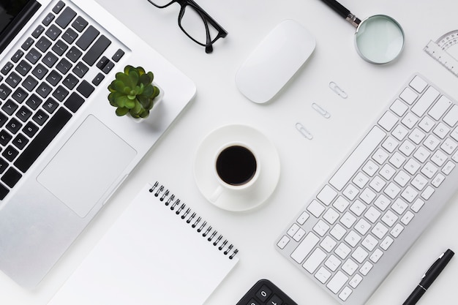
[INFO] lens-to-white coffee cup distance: 888 millimetres
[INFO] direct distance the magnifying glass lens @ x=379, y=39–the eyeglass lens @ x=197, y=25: 228 millimetres
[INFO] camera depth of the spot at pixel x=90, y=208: 917 millimetres
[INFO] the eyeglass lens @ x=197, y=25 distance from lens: 936 millimetres
